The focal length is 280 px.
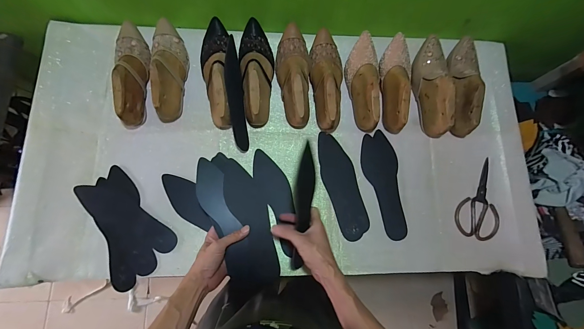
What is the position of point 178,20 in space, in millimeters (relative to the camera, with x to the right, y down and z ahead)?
(-289, -364, 714)

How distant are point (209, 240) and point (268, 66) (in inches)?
16.75

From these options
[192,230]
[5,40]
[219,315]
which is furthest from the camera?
[5,40]

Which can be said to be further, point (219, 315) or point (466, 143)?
point (466, 143)

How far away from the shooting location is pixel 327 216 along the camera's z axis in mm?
677

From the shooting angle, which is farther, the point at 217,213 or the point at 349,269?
the point at 349,269

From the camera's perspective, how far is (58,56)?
698 millimetres

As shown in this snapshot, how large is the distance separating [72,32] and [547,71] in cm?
143.2

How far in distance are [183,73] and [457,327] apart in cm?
169.1

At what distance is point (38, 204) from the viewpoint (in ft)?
2.076

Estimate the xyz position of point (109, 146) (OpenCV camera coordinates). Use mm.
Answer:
(-435, -43, 672)

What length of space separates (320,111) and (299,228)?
28.4 cm

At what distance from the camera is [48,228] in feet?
2.054

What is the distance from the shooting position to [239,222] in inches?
22.81

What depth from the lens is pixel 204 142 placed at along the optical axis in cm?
68.6

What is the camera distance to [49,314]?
1.310 metres

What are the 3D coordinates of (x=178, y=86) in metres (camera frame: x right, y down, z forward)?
(-0.265, -0.182, 0.654)

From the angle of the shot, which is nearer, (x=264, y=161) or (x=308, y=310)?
(x=308, y=310)

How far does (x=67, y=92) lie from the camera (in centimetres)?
68.7

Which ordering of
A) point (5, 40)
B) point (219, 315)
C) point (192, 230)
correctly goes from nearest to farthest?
point (219, 315) < point (192, 230) < point (5, 40)

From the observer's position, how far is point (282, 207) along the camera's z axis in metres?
0.677

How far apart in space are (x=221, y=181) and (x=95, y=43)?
1.607ft

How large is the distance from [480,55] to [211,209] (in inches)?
33.75
